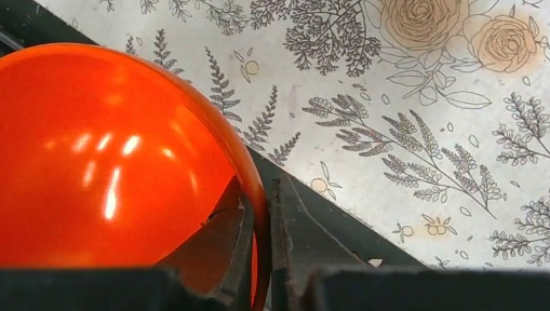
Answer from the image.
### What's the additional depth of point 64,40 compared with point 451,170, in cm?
3.6

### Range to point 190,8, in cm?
24.9

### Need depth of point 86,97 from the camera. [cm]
15.1

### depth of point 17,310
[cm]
3.3

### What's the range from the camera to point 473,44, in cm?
22.2

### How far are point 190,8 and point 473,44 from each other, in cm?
14.6

